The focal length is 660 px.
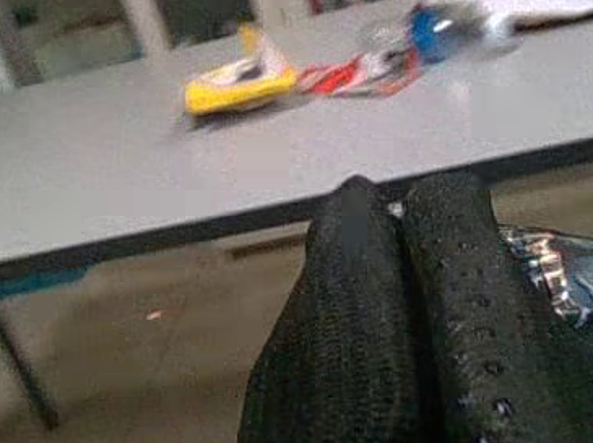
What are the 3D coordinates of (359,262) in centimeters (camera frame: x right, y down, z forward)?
(0.7, 0.4, 7.4)

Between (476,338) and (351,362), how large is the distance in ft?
0.040

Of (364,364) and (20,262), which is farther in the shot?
(20,262)

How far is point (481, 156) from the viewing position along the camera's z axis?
0.419m

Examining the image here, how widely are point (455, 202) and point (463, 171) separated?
34.5 cm

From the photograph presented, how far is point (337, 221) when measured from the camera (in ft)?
0.273

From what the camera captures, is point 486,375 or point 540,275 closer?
point 486,375

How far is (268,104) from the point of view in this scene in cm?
64.5

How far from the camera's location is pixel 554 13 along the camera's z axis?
618 millimetres

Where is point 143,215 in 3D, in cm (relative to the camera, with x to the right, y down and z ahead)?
(-11.0, -0.5, 49.0)

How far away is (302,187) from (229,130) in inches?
6.88

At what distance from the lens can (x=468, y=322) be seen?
65 millimetres

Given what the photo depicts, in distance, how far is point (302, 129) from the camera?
22.11 inches

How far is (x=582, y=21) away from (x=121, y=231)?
18.43 inches

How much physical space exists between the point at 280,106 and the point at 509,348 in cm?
58.4

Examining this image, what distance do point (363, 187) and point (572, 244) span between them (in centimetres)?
4.0

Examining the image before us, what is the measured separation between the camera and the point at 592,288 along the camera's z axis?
100mm

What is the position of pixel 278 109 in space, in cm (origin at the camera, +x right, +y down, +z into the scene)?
(-1.7, -10.6, 62.4)

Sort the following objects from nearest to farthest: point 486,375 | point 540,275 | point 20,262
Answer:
point 486,375 < point 540,275 < point 20,262

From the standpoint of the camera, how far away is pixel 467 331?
0.064m

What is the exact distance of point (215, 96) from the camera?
0.593m

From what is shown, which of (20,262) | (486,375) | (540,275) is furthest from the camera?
(20,262)
